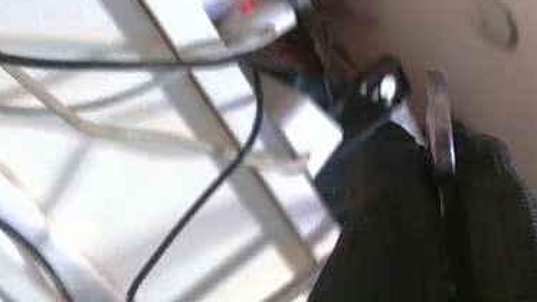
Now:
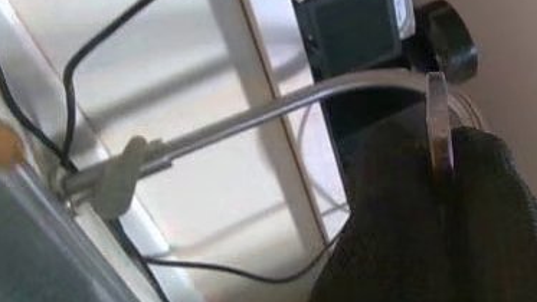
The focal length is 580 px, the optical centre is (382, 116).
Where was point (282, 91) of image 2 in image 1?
[318, 252]
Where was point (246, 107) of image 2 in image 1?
[289, 275]
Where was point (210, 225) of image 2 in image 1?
out of view
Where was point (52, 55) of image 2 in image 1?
[115, 278]
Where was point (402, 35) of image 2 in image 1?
hidden
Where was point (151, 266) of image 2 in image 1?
out of view
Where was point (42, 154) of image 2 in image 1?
out of view
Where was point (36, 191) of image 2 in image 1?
out of view
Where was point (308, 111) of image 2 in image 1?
hidden
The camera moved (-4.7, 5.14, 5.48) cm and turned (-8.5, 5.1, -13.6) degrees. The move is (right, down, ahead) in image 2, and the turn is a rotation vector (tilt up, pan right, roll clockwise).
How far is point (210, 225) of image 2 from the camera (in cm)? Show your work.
Match in image 1: out of view, so can't triangulate
Estimated depth ≈ 63.5 cm
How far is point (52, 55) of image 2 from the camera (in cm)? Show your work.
Match in image 1: (115, 278)
Lens distortion: small
With the camera's turn undone = (115, 278) rotated by (8.5, -5.1, 13.6) degrees = (35, 120)
Shift in y = 120 - 55 = 65 px
Pixels from centre = 120 - 116 = 4 px
Depth = (focal length · move down - pixels from centre · move ahead) / shift = (580 · 5.14 - 4 · 5.48) / 65 = (2981.2 - 21.92) / 65 = 2959.28 / 65 = 45.5 cm
